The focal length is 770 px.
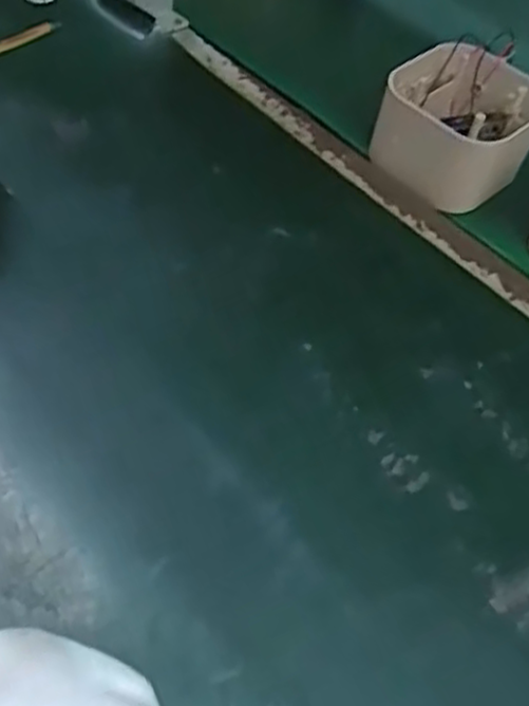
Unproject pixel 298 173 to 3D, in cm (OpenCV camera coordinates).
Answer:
(2.2, -11.8, 51.1)

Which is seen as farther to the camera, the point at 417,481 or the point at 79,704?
the point at 417,481

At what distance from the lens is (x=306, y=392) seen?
0.410 meters

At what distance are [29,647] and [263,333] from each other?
21.9 cm

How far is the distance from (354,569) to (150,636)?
96 mm

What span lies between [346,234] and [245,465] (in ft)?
0.580

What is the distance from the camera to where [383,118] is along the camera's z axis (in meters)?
0.512

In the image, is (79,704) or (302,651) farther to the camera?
(302,651)

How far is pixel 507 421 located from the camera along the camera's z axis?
411mm

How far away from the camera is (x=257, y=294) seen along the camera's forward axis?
0.441 metres

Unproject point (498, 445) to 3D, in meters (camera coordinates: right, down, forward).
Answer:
(0.118, 0.047, 0.402)

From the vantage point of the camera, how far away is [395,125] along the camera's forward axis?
50.7 cm

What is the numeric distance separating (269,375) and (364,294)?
0.085 m

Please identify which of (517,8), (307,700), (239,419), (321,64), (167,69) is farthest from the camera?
(517,8)

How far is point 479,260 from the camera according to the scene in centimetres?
48.2

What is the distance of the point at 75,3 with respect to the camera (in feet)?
1.957

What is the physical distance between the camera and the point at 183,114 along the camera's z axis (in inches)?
20.92

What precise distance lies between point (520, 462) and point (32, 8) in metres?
0.489

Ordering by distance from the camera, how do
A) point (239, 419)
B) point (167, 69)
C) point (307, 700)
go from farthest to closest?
point (167, 69), point (239, 419), point (307, 700)

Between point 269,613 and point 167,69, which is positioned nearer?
point 269,613

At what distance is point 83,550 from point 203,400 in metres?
0.097

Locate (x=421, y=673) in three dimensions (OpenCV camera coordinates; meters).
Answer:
(0.065, 0.134, 0.331)

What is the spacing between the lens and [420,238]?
0.487m
